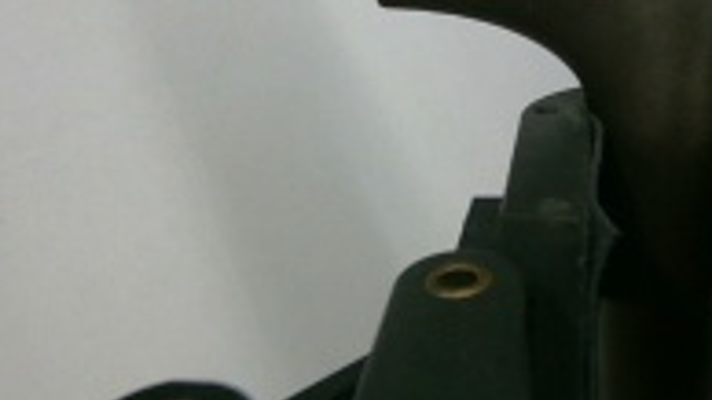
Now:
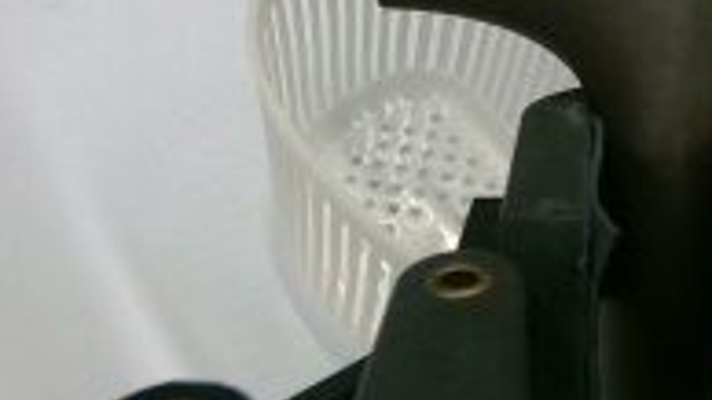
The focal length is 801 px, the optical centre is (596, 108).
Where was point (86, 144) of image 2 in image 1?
out of view
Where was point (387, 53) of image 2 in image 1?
out of view
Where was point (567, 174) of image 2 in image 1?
on the gripper
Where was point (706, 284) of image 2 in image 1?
on the gripper
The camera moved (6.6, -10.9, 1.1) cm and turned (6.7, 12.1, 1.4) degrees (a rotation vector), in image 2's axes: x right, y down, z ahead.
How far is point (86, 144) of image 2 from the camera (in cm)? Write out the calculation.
Same point in image 1: out of view, so can't triangulate
Depth: about 26.3 cm
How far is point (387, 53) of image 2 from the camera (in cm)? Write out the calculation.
Same point in image 1: out of view, so can't triangulate
Depth: about 28.4 cm
